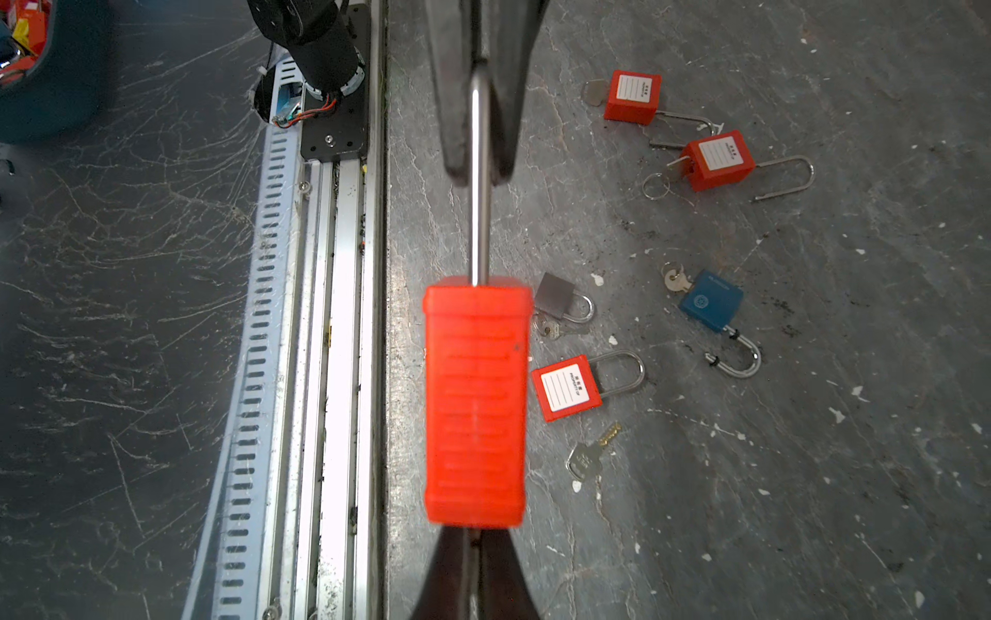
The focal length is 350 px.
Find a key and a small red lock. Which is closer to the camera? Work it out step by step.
Key: at (583, 461), depth ≈ 27.1 cm
Small red lock: at (635, 89), depth ≈ 33.3 cm
Depths: 27.1 < 33.3
Closer: key
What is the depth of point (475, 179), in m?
0.068
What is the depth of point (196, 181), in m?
0.381
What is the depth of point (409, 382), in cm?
30.4
